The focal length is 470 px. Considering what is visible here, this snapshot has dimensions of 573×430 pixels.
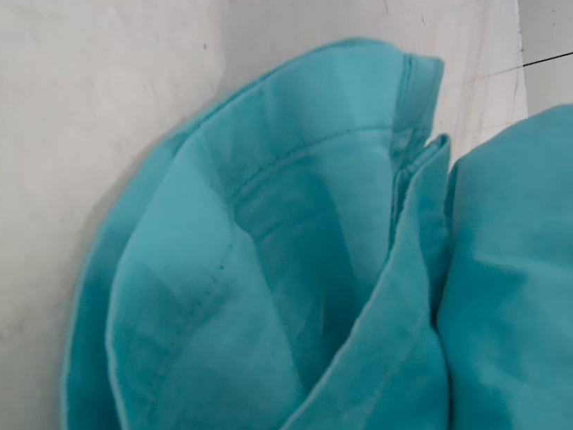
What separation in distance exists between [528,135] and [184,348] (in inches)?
5.09

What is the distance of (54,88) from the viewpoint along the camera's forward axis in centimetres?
7.4

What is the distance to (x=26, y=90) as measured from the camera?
69mm

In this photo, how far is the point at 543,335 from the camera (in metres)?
0.12

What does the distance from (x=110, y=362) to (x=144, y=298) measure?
0.040 feet

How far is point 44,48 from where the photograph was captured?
0.07 metres

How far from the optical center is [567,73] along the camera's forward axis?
23.35 inches

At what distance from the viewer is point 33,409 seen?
0.06 m

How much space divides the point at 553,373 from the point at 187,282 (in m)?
0.09

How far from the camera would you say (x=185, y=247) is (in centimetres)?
9.1

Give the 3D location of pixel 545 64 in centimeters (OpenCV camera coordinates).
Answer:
(28.4, -15.3, 59.7)

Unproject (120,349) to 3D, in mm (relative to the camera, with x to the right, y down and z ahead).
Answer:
(-29, 22, 77)

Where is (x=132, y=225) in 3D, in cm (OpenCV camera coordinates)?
(-2.8, 0.2, 8.2)

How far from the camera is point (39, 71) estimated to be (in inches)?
2.82

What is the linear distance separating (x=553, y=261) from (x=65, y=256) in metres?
0.12

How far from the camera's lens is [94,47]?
81 mm

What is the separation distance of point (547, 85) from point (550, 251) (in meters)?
0.54

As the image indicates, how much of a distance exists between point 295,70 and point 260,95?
0.01 metres
